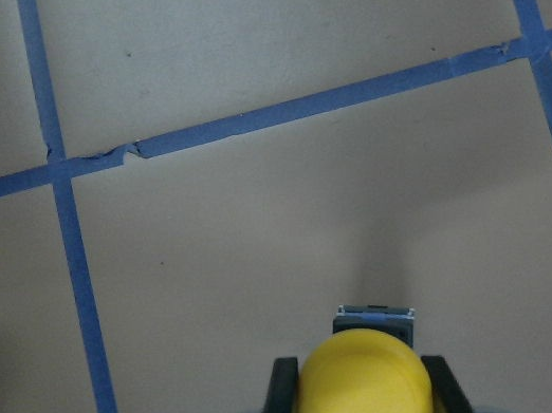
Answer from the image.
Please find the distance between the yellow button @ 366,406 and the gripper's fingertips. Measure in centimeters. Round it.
roughly 2 cm
